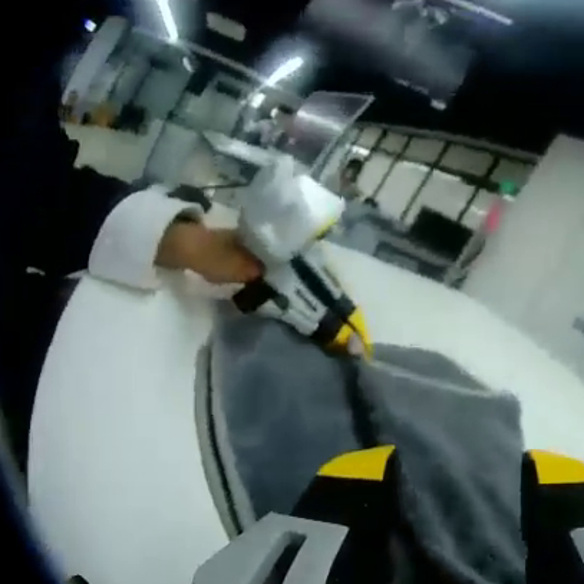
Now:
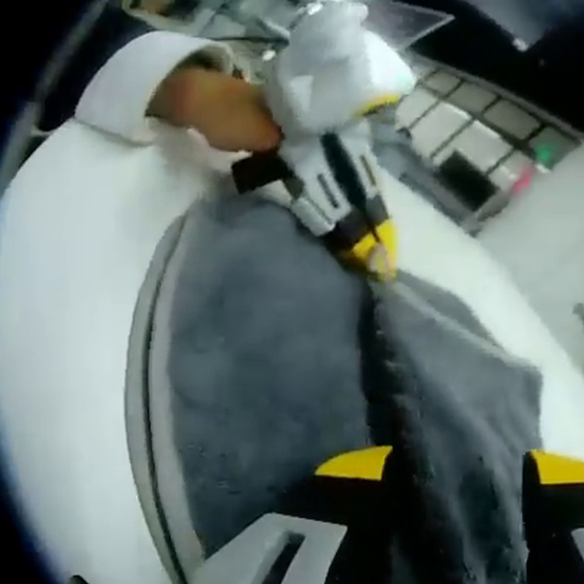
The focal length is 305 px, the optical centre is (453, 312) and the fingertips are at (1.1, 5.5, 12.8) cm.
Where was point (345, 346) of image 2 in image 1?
[341, 409]
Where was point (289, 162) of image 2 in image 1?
[273, 285]
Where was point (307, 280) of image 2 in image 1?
[308, 371]
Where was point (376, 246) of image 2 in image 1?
[352, 332]
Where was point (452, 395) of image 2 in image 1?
[431, 432]
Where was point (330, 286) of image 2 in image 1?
[325, 371]
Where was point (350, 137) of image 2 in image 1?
[312, 254]
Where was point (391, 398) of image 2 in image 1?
[378, 439]
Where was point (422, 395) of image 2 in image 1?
[403, 434]
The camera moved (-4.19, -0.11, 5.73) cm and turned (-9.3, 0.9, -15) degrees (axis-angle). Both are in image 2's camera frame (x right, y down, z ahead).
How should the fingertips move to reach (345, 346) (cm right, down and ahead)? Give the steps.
Same point in image 1: (341, 409)
Lens distortion: too large to triangulate
Depth by eye ≈ 14.6 cm
Right of the camera ≈ -5.5 cm
Down from the camera ≈ 1.7 cm
From the fingertips = (right, down, depth) − fingertips = (-5.5, 1.7, 14.6) − (1.1, 5.5, 12.8) = (-6.6, -3.8, 1.8) cm
Would the fingertips close on that exact spot? no
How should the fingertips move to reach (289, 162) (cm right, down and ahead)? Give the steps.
Same point in image 1: (273, 285)
Lens distortion: too large to triangulate
Depth by eye ≈ 14.2 cm
Right of the camera ≈ -9.5 cm
Down from the camera ≈ -8.6 cm
From the fingertips = (right, down, depth) − fingertips = (-9.5, -8.6, 14.2) − (1.1, 5.5, 12.8) = (-10.6, -14.1, 1.4) cm
Would the fingertips close on that exact spot? no
